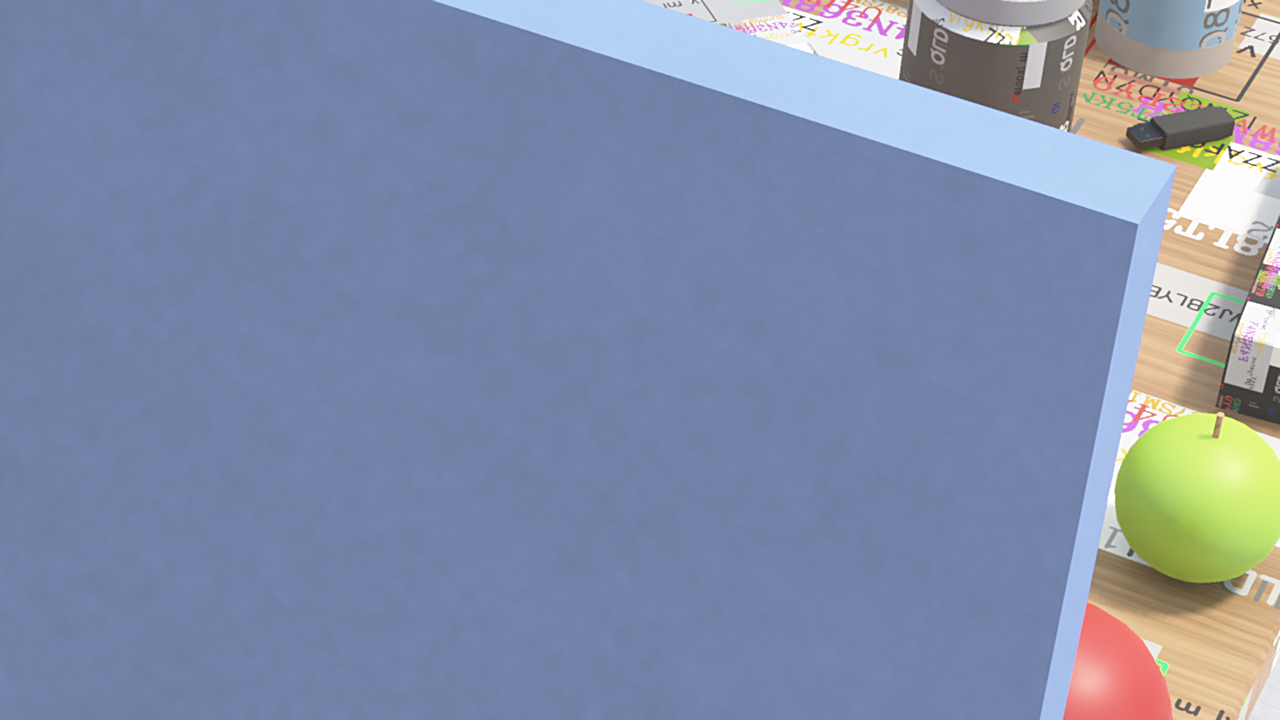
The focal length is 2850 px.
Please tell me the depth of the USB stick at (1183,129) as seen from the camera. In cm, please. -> 124.5 cm
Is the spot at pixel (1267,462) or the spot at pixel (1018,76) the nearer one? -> the spot at pixel (1267,462)
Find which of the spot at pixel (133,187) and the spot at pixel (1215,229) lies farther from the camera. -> the spot at pixel (1215,229)
